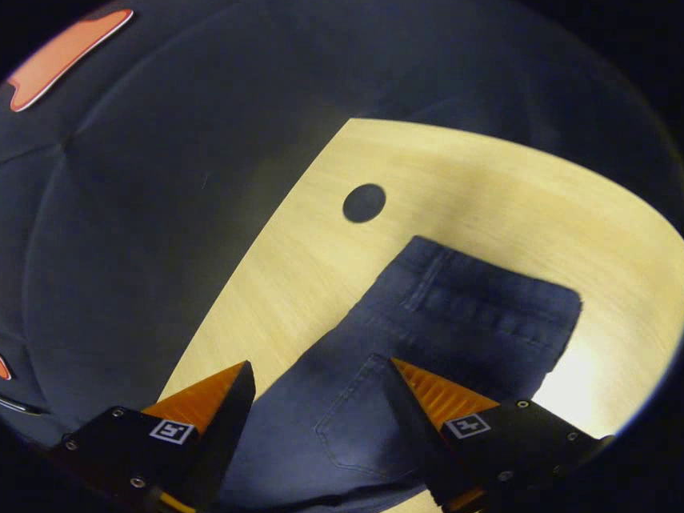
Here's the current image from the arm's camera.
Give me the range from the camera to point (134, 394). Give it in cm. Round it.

That's 34 centimetres.

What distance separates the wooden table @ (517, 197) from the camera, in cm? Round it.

The depth is 20 centimetres.

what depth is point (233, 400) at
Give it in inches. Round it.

Point (233, 400) sits about 4 inches away.

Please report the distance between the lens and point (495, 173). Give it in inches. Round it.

The camera is 9 inches from point (495, 173).

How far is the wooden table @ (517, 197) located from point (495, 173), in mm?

They're about 40 millimetres apart.

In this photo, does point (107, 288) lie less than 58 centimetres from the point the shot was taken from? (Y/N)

Y

